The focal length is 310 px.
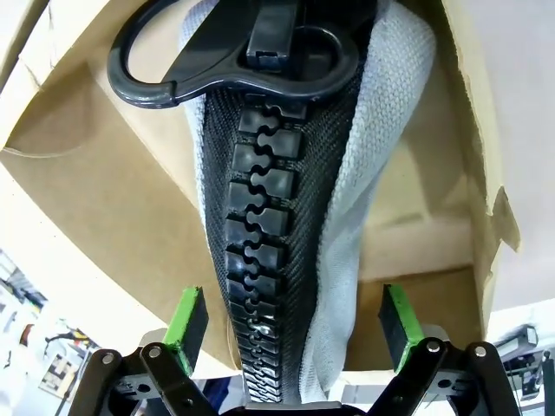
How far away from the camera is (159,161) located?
0.21m

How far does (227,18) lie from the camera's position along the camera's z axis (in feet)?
0.23

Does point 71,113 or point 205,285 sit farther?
point 205,285

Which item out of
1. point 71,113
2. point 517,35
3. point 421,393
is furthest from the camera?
point 71,113

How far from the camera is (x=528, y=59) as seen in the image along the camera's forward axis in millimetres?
100

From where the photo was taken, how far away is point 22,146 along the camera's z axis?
12.2cm

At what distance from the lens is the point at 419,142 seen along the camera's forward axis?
14.9cm

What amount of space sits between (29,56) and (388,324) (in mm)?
166

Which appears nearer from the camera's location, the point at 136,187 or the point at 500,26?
the point at 500,26

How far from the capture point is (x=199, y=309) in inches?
5.09

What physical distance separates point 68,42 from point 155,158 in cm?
14.5

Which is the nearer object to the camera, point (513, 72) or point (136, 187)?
point (513, 72)

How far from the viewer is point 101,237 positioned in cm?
16.2

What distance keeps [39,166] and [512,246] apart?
214 millimetres

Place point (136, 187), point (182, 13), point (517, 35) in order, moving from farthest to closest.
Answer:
1. point (136, 187)
2. point (182, 13)
3. point (517, 35)

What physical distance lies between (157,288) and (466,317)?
200 millimetres

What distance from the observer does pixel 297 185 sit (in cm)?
7.5

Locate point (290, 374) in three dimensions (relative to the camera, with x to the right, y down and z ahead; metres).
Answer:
(0.005, 0.063, 0.114)

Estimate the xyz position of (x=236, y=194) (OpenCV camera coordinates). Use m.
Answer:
(-0.010, -0.005, 0.077)

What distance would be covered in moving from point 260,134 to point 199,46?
29mm

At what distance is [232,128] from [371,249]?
0.550 ft

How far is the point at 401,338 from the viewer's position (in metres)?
0.10

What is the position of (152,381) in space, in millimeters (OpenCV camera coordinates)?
(-39, 52, 84)
